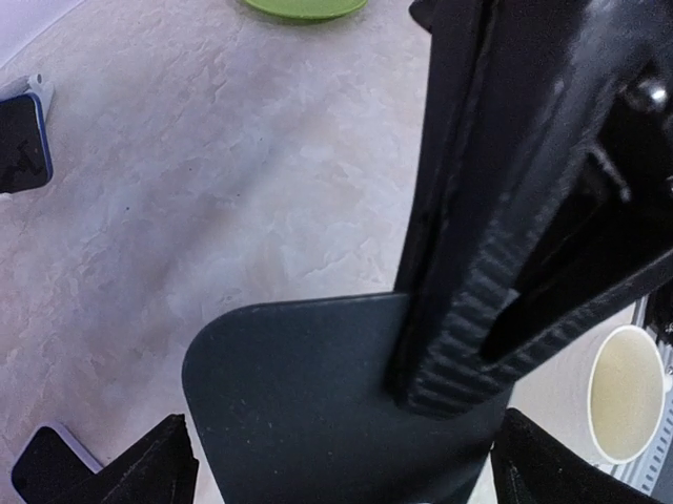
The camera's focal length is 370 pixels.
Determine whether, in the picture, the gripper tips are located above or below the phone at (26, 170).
below
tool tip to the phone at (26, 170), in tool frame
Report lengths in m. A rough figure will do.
0.22 left, then 0.05 up, then 0.14 forward
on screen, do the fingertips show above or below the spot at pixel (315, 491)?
above
